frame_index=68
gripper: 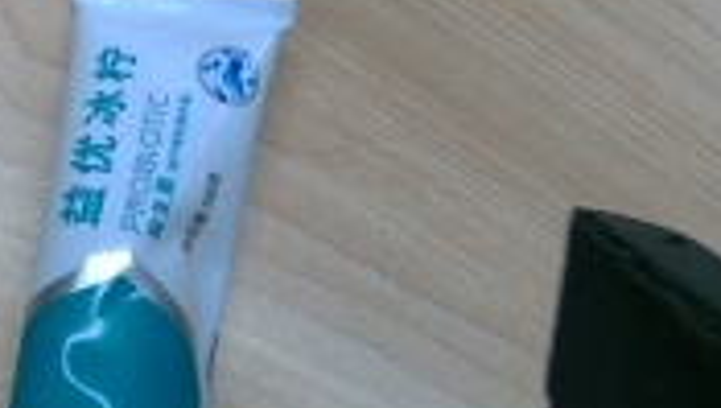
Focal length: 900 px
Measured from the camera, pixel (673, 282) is 86 mm away.
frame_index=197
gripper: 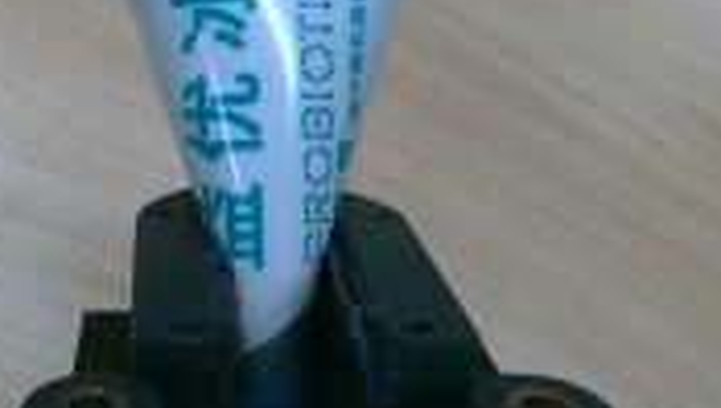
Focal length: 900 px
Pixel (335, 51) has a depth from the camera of 81 mm.
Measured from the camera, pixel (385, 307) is 83 mm away.
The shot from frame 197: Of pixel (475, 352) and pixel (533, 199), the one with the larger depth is pixel (533, 199).
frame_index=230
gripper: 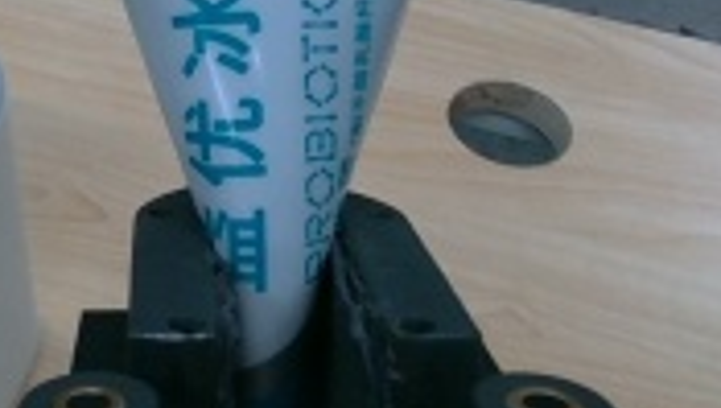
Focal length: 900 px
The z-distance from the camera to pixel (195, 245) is 90 mm.
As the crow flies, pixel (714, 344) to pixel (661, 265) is 33 mm.
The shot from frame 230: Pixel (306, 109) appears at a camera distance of 81 mm.
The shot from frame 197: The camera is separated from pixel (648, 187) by 245 mm.
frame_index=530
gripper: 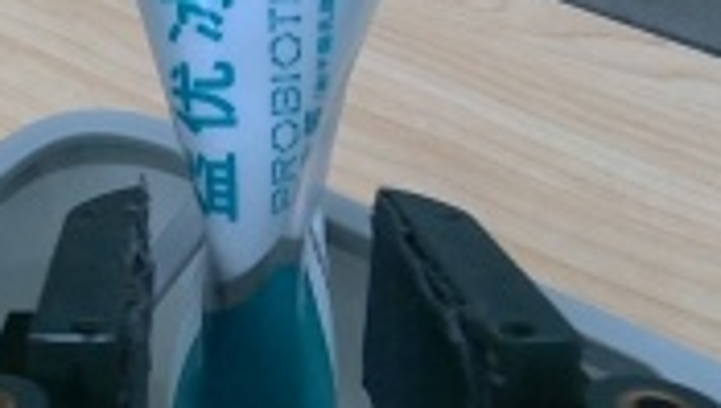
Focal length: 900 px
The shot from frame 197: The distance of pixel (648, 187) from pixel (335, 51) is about 180 mm.
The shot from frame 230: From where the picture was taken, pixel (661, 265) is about 346 mm away.
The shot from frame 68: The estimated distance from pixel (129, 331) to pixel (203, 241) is 25 mm.
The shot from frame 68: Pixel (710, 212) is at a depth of 217 mm.
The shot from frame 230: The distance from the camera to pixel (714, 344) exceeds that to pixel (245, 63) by 250 mm.
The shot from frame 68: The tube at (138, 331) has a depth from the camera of 150 mm.
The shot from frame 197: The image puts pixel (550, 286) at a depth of 229 mm.
